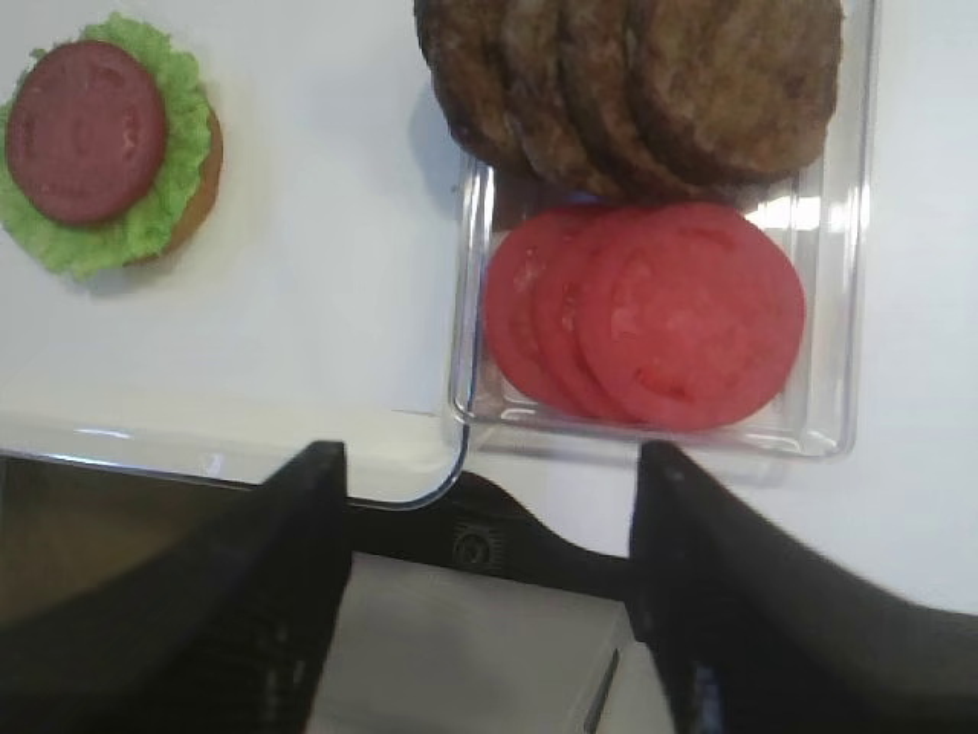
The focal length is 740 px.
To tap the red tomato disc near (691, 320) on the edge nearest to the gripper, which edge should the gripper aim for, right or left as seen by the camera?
Left.
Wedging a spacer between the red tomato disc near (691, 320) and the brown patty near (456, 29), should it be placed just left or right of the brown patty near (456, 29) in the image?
Right.
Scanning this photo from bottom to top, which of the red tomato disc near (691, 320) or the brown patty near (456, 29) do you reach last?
The brown patty.
